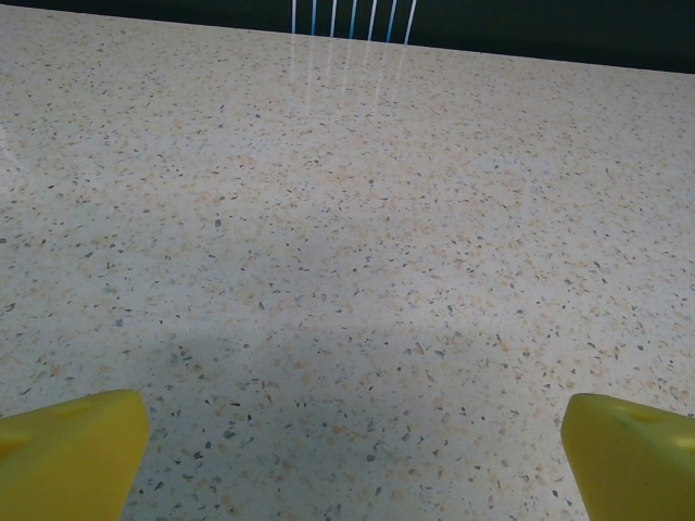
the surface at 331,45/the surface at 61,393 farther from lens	the surface at 331,45
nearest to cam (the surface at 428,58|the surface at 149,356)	the surface at 149,356
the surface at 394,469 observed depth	16cm
